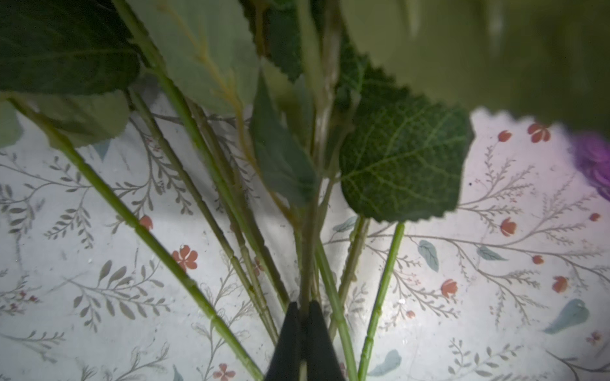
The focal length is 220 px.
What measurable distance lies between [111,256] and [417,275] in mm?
197

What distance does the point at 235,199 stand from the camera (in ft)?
0.416

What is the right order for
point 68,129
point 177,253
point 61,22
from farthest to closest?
point 177,253, point 68,129, point 61,22

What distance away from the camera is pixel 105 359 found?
0.473 ft

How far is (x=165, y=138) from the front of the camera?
0.128 meters

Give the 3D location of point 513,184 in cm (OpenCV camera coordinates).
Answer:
(13.3, -0.4, 14.1)

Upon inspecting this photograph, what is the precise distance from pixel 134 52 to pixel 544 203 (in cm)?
23.6

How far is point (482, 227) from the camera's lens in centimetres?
14.4

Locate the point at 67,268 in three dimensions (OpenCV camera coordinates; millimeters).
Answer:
(-149, 46, 136)

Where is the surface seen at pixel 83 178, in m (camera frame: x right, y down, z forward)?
(-0.133, -0.007, 0.129)

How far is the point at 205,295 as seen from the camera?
0.141m

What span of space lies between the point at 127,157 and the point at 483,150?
0.714 ft

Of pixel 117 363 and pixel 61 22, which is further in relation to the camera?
pixel 117 363

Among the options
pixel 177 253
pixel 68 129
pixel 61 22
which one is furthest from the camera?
pixel 177 253

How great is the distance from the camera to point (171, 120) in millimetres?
127

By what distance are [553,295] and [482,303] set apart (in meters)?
0.050

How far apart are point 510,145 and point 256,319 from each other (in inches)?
7.59

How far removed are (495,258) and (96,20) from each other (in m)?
0.231

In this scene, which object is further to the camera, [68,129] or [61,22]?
[68,129]

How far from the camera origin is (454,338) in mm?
153

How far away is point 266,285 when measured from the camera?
0.464 feet

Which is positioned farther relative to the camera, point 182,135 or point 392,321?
point 392,321

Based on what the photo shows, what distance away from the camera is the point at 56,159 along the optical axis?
127 mm
